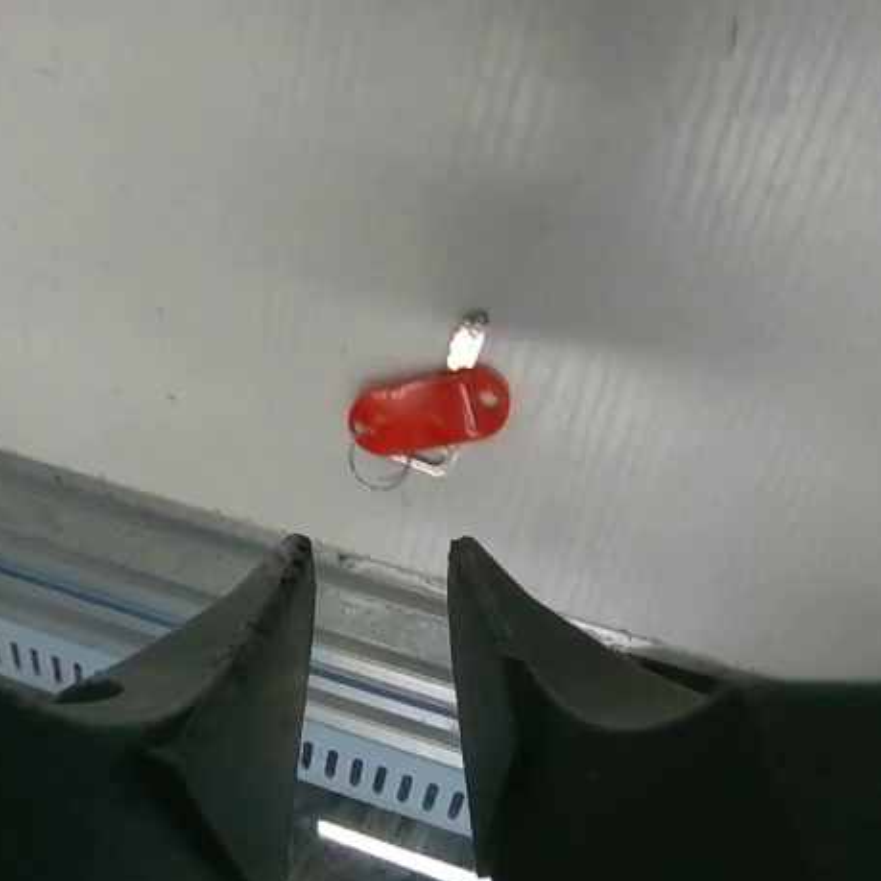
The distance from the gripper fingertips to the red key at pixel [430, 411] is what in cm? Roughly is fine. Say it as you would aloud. Eight centimetres.
